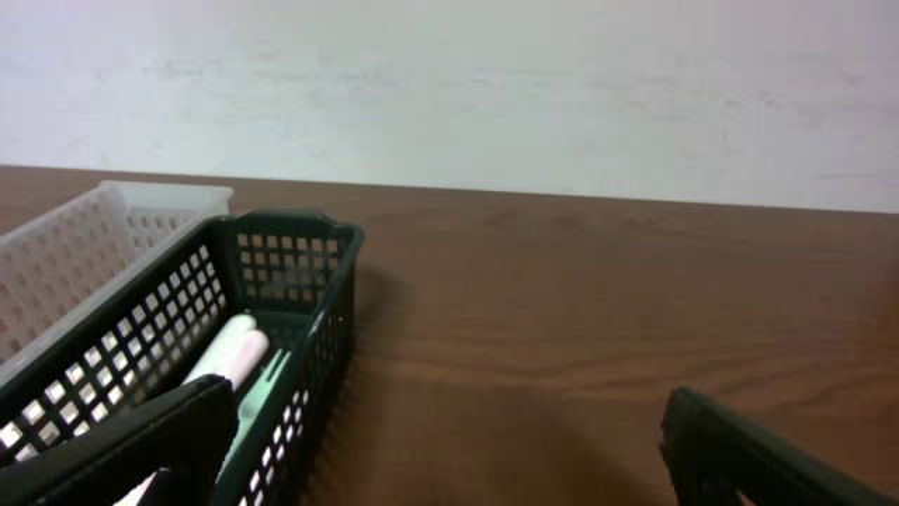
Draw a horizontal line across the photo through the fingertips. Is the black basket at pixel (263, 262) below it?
no
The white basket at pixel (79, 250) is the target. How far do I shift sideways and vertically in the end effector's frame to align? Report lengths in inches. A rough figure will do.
left 11 in, down 3 in
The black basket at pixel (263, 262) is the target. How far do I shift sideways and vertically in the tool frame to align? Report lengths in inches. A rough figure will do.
left 6 in, down 4 in
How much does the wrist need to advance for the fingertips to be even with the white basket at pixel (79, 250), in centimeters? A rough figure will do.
25 cm
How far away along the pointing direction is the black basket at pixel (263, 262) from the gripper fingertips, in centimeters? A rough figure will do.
26 cm
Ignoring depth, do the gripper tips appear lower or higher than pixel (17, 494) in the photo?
higher
